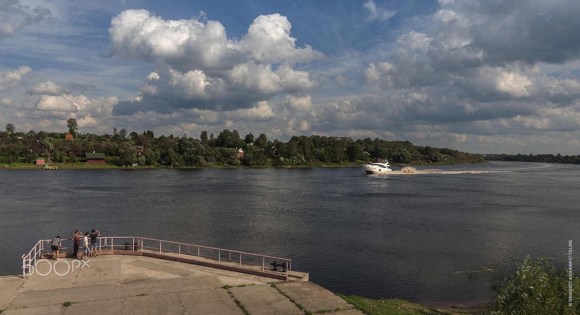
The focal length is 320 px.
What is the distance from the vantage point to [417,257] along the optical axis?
1297 inches

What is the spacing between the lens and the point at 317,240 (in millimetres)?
37906

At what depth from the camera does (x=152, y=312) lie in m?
15.5

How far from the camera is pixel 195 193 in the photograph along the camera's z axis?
76.7m

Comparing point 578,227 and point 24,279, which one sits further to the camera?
point 578,227

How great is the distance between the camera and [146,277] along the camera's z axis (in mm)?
19938

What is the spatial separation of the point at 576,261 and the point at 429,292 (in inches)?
747

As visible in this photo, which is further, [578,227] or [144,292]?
[578,227]

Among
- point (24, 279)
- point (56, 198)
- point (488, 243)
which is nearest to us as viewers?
point (24, 279)

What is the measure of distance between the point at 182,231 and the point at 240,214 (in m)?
12.7

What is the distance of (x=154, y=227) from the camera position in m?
42.4

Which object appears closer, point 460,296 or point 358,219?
point 460,296

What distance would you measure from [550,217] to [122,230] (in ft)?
217

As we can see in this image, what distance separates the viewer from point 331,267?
29.5 metres

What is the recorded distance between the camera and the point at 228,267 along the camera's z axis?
2203 centimetres

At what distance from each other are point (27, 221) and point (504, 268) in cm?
5785

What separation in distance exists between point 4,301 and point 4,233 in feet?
95.0

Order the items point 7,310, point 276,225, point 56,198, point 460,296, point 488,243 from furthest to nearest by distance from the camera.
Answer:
point 56,198, point 276,225, point 488,243, point 460,296, point 7,310

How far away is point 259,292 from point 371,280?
1214 cm

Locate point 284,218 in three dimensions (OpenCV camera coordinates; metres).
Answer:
(-0.81, 9.50, 49.69)

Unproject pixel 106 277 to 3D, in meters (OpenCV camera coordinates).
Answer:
(-11.22, 7.34, 19.62)

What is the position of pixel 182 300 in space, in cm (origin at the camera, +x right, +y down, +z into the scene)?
(-566, 753, 1691)

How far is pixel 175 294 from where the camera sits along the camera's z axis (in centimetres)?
1755
